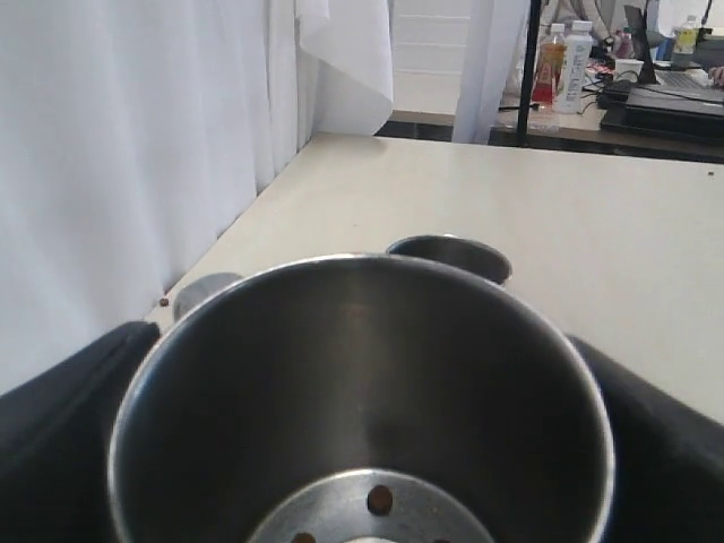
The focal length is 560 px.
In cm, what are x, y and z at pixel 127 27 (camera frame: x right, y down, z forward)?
(-16.2, -15.2, 39.1)

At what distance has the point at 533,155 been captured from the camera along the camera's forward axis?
883mm

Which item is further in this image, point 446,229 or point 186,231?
point 446,229

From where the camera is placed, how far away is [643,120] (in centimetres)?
108.9

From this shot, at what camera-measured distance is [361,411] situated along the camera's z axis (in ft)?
0.404

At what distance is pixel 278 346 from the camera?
11.7 cm

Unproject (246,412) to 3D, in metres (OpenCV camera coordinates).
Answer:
(-0.024, 0.035, 0.116)

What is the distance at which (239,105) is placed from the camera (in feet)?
1.998

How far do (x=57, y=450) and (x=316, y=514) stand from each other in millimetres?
61

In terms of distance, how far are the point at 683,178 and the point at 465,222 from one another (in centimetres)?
38.0

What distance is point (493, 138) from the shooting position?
1169mm

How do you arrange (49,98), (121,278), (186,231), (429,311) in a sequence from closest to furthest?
(429,311) < (49,98) < (121,278) < (186,231)

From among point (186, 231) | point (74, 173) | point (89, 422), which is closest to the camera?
point (89, 422)

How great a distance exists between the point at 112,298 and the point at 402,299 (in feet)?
1.123

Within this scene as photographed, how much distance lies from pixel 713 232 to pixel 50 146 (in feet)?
2.121

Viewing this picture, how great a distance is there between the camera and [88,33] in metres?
0.352

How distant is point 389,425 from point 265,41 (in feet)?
2.099

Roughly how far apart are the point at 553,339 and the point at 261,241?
49.6 cm

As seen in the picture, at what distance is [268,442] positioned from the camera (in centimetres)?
12.0

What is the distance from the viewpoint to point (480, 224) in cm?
62.9

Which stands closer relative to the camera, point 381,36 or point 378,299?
point 378,299

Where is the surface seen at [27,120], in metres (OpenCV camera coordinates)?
(-0.182, -0.069, 0.309)

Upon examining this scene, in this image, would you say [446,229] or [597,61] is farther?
[597,61]
